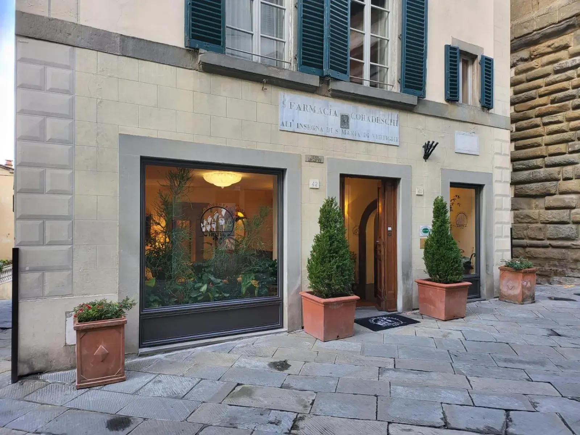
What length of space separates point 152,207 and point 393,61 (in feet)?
16.3

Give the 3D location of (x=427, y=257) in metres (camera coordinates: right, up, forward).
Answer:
(2.39, -0.69, 6.63)

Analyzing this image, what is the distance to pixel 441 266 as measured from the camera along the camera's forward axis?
6496 millimetres

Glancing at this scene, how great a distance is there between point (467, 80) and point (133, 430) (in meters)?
8.47

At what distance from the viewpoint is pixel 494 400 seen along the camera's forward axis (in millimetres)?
3623

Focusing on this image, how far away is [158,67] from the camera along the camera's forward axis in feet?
16.3

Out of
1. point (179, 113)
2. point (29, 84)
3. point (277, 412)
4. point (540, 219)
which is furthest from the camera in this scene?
point (540, 219)

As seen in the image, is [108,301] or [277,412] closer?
[277,412]

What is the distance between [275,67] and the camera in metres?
5.67

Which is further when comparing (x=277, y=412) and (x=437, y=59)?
(x=437, y=59)

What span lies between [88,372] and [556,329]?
6.53m

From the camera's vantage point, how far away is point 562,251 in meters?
9.40

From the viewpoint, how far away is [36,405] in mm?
3553

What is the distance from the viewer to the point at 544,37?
982 centimetres

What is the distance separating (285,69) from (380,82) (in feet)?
6.91

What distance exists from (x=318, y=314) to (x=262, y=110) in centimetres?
307

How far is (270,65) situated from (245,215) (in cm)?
228

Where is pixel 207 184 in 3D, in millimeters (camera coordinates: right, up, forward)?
(-1170, 467, 5445)

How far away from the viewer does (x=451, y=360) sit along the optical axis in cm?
465

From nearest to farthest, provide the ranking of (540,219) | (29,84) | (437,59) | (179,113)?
(29,84) → (179,113) → (437,59) → (540,219)

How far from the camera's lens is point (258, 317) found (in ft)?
18.5

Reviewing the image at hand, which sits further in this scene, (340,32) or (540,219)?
(540,219)

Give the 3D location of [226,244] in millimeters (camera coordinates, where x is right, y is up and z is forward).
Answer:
(-950, -398, 5707)
